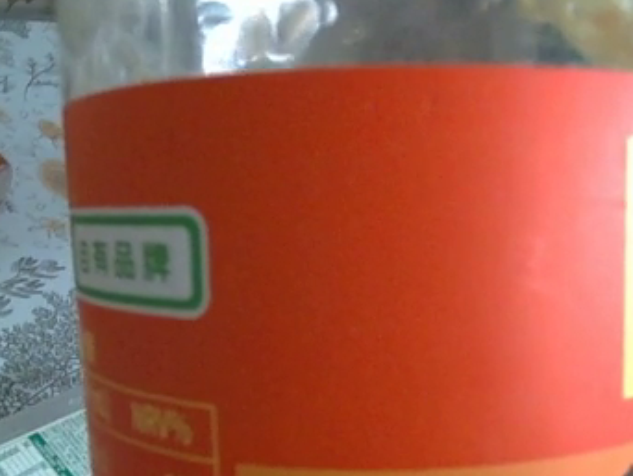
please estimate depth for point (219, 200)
Roughly 48 mm.
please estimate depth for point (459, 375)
Roughly 45 mm.
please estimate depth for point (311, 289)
Roughly 46 mm.
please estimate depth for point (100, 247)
Roughly 56 mm.
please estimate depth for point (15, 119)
Roughly 548 mm.
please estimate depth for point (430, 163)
Roughly 45 mm.
